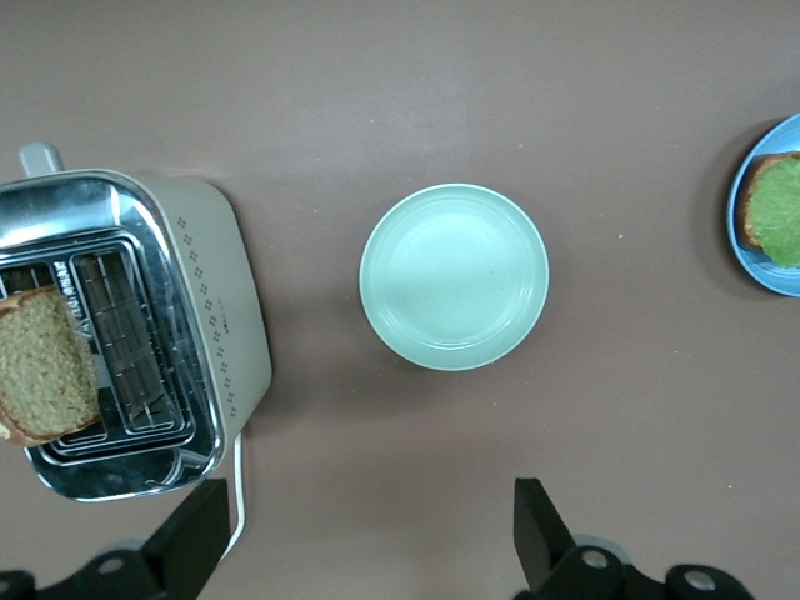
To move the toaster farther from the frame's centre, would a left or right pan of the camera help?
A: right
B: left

A: right

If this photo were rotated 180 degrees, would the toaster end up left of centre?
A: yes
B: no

B: no

